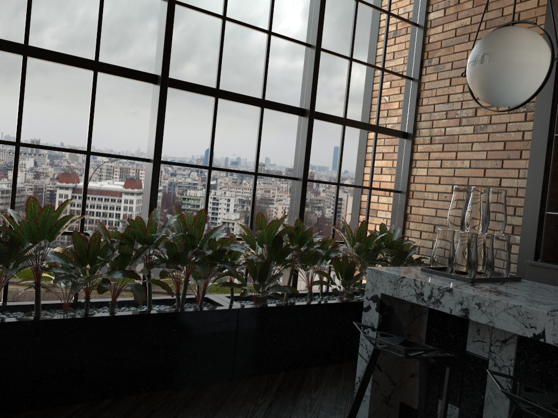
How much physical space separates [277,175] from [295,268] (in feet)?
2.42

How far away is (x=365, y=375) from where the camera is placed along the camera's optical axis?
1921mm

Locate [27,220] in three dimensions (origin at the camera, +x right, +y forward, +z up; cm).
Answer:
(-118, 226, -5)

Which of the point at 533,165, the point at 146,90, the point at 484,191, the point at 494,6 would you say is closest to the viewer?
the point at 484,191

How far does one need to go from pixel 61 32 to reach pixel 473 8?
10.7 feet

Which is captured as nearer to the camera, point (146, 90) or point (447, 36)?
point (146, 90)

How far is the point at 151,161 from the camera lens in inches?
125

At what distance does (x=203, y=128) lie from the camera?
135 inches

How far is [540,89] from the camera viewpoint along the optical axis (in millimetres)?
1990

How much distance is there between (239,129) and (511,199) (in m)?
2.15

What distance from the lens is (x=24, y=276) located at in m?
2.86

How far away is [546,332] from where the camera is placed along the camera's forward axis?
5.14 ft

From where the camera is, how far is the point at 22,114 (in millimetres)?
2776

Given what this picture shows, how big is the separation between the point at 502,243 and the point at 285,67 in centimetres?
221

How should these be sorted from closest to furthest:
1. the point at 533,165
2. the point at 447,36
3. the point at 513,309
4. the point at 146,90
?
the point at 513,309 → the point at 146,90 → the point at 533,165 → the point at 447,36

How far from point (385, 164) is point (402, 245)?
919 millimetres

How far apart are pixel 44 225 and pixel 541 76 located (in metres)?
2.40

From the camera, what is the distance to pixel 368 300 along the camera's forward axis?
7.31ft

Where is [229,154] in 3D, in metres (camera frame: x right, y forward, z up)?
(-0.37, 3.55, 0.40)

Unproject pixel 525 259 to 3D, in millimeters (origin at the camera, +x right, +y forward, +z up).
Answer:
(1828, 3591, -379)

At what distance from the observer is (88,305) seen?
8.56ft

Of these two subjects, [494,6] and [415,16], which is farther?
[415,16]
